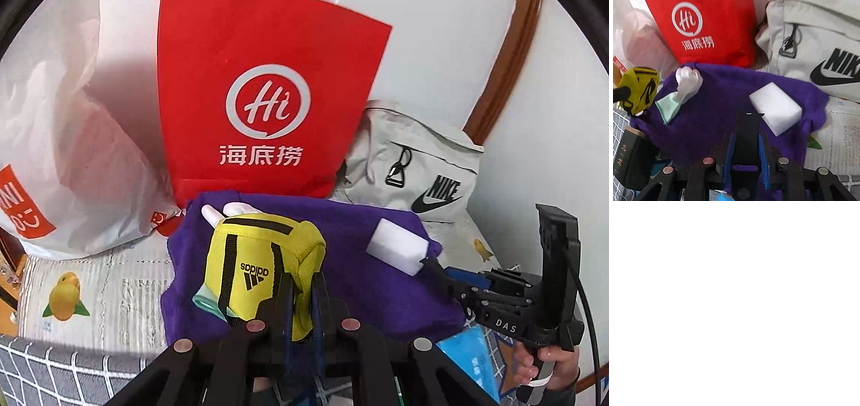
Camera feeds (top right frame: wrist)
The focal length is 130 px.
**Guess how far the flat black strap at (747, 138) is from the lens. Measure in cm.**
11.7cm

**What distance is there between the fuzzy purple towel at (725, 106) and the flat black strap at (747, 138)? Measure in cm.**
14.5cm

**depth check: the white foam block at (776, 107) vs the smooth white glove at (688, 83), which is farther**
The smooth white glove

